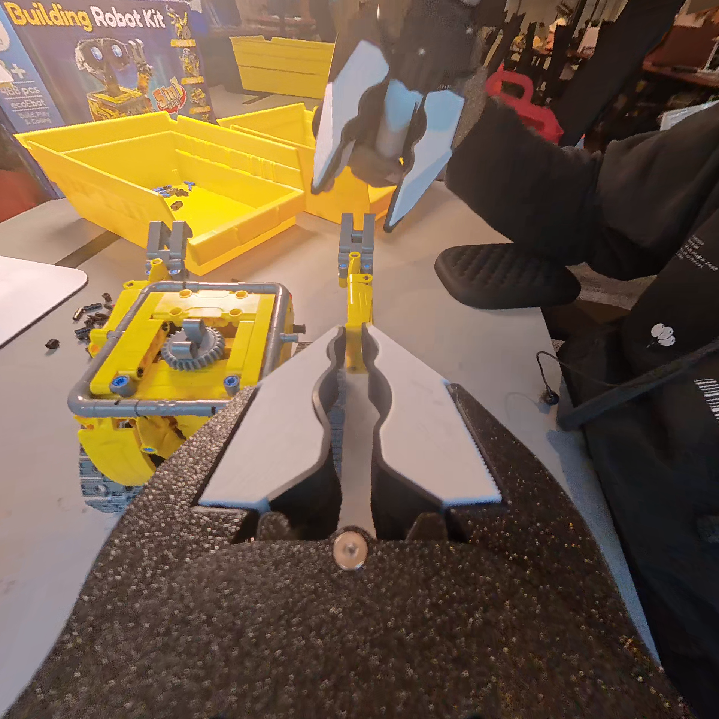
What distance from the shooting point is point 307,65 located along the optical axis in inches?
31.37

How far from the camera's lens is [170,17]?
0.486 meters

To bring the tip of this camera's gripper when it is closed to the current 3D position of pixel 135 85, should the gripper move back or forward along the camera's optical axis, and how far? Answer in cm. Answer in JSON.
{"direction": "forward", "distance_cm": 34.0}

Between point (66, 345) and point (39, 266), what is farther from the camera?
point (39, 266)

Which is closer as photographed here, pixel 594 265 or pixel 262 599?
pixel 262 599

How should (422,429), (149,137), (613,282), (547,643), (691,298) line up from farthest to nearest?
(613,282) > (149,137) > (691,298) > (422,429) > (547,643)

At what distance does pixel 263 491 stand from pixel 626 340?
31.5 centimetres

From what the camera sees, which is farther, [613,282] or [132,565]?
[613,282]

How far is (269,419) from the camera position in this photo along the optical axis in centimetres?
8.4

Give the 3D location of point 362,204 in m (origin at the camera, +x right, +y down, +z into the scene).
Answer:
(0.004, -0.228, 0.443)

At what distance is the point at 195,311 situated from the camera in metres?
0.169

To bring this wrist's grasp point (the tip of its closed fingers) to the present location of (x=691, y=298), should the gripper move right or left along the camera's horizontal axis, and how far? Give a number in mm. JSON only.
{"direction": "right", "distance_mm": 238}

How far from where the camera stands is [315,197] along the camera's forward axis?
0.480 meters

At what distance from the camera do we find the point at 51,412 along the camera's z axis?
24.8 centimetres

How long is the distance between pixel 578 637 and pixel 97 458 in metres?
0.186

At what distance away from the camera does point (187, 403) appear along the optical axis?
0.131 m

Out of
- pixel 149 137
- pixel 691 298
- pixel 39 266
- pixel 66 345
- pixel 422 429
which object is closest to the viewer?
pixel 422 429

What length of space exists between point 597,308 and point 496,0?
4.565 m

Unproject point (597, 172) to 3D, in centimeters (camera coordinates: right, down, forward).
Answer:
(27.6, -21.7, 35.0)

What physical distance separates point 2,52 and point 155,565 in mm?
679

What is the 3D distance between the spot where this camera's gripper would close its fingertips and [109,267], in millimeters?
403

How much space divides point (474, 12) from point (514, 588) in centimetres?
30.9

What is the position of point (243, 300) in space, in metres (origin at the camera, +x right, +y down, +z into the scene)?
(-0.068, -0.035, 0.178)

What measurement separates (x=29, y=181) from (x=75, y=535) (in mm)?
2481

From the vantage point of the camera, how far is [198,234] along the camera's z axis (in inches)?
17.44

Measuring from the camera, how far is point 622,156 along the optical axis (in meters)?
0.334

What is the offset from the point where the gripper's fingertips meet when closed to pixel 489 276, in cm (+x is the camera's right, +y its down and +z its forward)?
(16.7, -9.2, 23.4)
